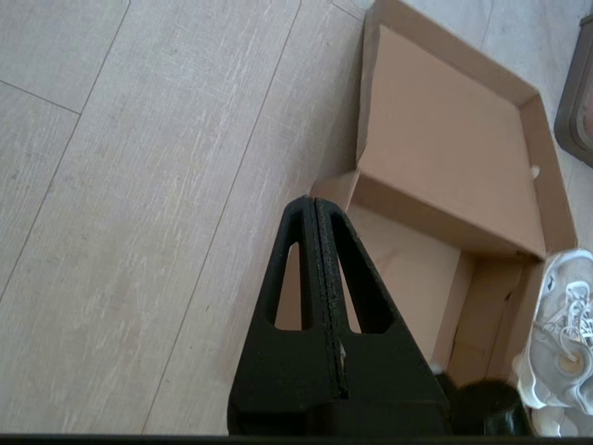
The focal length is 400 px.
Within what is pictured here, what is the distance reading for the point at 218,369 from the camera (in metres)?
0.465

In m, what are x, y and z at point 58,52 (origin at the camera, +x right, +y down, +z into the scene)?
(-0.249, -0.178, 0.407)

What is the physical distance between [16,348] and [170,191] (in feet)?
0.722

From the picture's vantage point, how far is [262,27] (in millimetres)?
509

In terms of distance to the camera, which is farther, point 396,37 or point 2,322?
point 396,37

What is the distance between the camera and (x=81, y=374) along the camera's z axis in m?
0.402

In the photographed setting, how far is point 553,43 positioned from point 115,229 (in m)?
0.820

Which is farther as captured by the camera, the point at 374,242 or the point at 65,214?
the point at 374,242

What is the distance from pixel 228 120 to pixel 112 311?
0.257 meters

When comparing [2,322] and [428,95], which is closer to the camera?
[2,322]

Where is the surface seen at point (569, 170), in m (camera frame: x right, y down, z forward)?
(0.489, -0.093, 0.738)

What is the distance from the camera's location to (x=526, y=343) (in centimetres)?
52.1

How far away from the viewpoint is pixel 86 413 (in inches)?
15.85

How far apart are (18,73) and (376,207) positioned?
1.422ft

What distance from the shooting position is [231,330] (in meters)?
0.474

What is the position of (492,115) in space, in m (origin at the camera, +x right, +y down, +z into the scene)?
(0.292, -0.159, 0.611)

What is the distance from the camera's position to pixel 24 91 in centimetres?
39.2

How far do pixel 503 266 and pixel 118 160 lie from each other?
542 millimetres

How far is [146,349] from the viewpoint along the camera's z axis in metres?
0.432

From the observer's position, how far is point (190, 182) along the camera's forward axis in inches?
18.19

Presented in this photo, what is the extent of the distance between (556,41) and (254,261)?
0.707m
